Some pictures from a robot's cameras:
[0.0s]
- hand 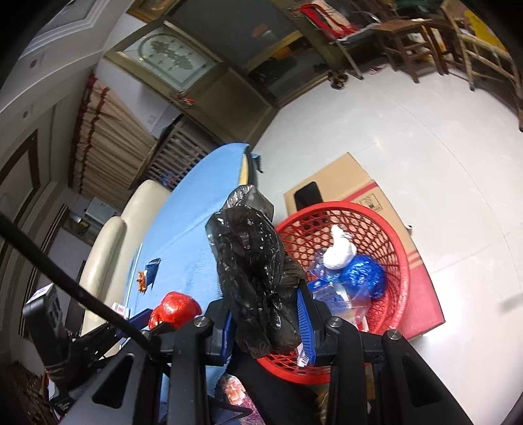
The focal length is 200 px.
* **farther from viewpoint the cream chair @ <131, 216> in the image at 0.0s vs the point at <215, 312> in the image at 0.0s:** The cream chair @ <131, 216> in the image at 0.0s.
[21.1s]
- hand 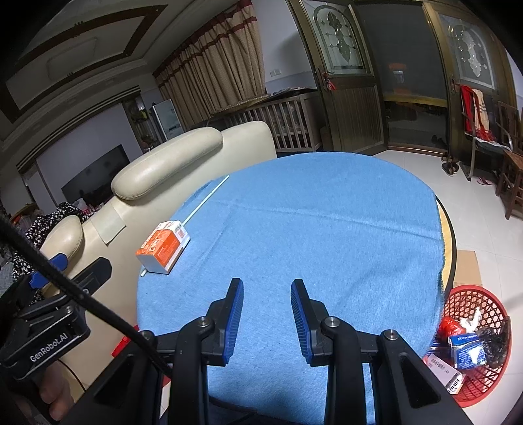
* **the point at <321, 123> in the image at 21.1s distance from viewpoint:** 2.059 meters.
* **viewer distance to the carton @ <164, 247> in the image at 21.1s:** 0.447 meters.
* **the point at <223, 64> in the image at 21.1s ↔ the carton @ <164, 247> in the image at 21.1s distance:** 3.416 meters.
